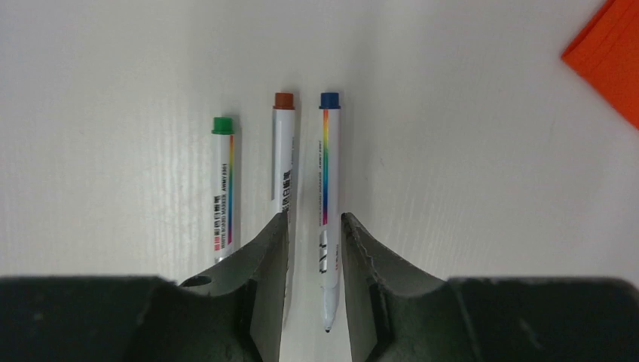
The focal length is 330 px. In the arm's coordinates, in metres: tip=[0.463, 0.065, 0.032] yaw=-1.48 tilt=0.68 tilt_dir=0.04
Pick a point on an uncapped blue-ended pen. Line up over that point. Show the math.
Uncapped blue-ended pen: at (328, 173)
Where the gripper would land: (313, 204)
Error right in the picture ≈ 0.008 m
Error up in the picture ≈ 0.018 m
Picture right, in the arm's axes = (cos(yaw), sin(yaw)) = (cos(-1.48), sin(-1.48)) = (0.091, -0.996)
Picture up, in the arm's axes = (-sin(yaw), cos(yaw)) = (0.996, 0.091)
Move = error right × picture right + error up × picture up = 0.008 × (0.091, -0.996) + 0.018 × (0.996, 0.091) = (0.019, -0.006) m
New position = tip + move = (0.463, 0.065) + (0.019, -0.006) = (0.482, 0.059) m
Distance to move = √(0.019² + (-0.006)²) = 0.01992 m
Lined up before moving (within 0.02 m)? 0.01992 < 0.02, so yes
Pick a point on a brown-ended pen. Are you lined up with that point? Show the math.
Brown-ended pen: at (283, 151)
Where the gripper would land: (313, 204)
Error right in the picture ≈ -0.014 m
Error up in the picture ≈ 0.029 m
Picture right, in the arm's axes = (cos(yaw), sin(yaw)) = (cos(-1.48), sin(-1.48)) = (0.091, -0.996)
Picture up, in the arm's axes = (-sin(yaw), cos(yaw)) = (0.996, 0.091)
Move = error right × picture right + error up × picture up = -0.014 × (0.091, -0.996) + 0.029 × (0.996, 0.091) = (0.028, 0.017) m
New position = tip + move = (0.463, 0.065) + (0.028, 0.017) = (0.491, 0.082) m
Distance to move = √(0.028² + 0.017²) = 0.033 m
Lined up (within 0.02 m)? 0.033 ≥ 0.02, so no
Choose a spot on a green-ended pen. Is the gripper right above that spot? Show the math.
Green-ended pen: at (224, 188)
Where the gripper would land: (313, 204)
Error right in the picture ≈ -0.044 m
Error up in the picture ≈ 0.011 m
Picture right, in the arm's axes = (cos(yaw), sin(yaw)) = (cos(-1.48), sin(-1.48)) = (0.091, -0.996)
Picture up, in the arm's axes = (-sin(yaw), cos(yaw)) = (0.996, 0.091)
Move = error right × picture right + error up × picture up = -0.044 × (0.091, -0.996) + 0.011 × (0.996, 0.091) = (0.007, 0.045) m
New position = tip + move = (0.463, 0.065) + (0.007, 0.045) = (0.470, 0.110) m
Distance to move = √(0.007² + 0.045²) = 0.046 m
Lined up (within 0.02 m)? 0.046 ≥ 0.02, so no
